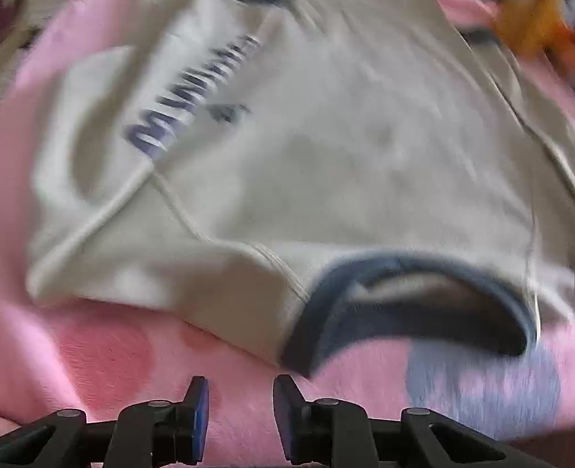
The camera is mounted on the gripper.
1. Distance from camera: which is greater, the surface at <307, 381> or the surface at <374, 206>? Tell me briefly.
The surface at <374, 206> is farther.
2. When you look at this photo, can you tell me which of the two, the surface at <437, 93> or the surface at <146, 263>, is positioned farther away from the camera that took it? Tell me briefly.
Probably the surface at <437, 93>.
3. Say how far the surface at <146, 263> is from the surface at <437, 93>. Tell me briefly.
The distance is about 30.2 cm.
